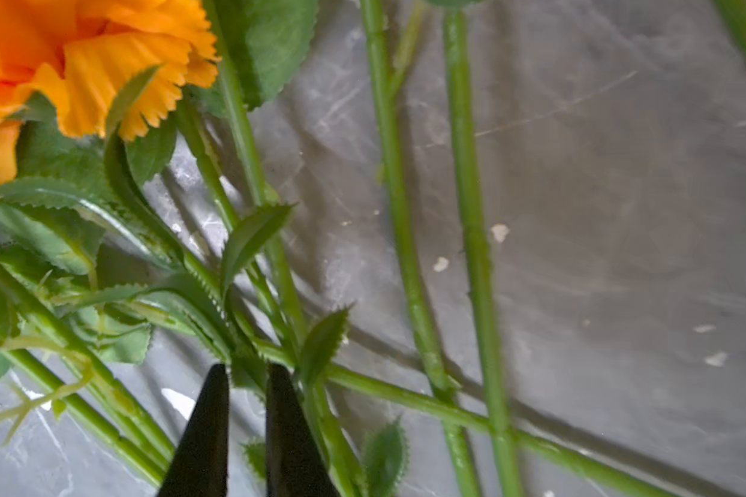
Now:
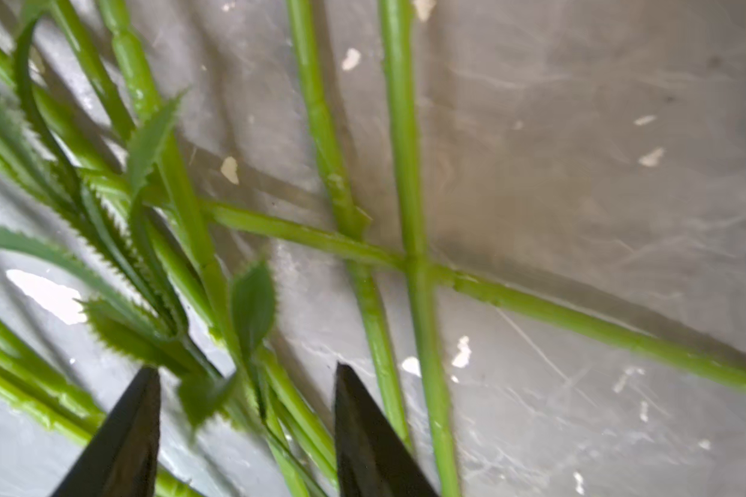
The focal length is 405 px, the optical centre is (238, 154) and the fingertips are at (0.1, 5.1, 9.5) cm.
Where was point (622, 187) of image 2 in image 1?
[691, 381]
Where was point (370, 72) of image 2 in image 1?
[456, 274]
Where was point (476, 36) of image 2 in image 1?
[544, 255]
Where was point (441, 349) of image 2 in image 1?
out of view
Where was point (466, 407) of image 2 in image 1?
out of view
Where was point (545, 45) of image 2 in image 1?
[605, 265]
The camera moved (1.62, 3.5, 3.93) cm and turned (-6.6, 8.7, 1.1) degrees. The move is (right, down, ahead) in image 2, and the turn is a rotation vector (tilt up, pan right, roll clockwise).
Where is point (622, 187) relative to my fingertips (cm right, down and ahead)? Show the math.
Same point in image 1: (691, 381)
Lens distortion: small, but non-square pixels can throw off triangulation
Depth by eye ~ 9.7 cm
Right of the camera = (x - centre x) * depth / focal length = (622 - 238) * 9.7 / 405 = 9.2 cm
Down from the camera = (y - centre y) * depth / focal length = (187 - 154) * 9.7 / 405 = 0.8 cm
Offset = (right, down, depth) - fingertips = (9.2, 0.8, 9.7) - (0.1, 5.1, 9.5) = (9.1, -4.3, 0.2) cm
Between the fingers? no
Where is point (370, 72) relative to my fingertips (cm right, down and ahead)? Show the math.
Same point in image 1: (456, 274)
Lens distortion: small, but non-square pixels can throw off triangulation
Depth by eye ~ 9.2 cm
Right of the camera = (x - centre x) * depth / focal length = (370 - 238) * 9.2 / 405 = 3.0 cm
Down from the camera = (y - centre y) * depth / focal length = (72 - 154) * 9.2 / 405 = -1.9 cm
Offset = (right, down, depth) - fingertips = (3.0, -1.9, 9.2) - (0.1, 5.1, 9.5) = (2.9, -7.0, -0.3) cm
Between the fingers? no
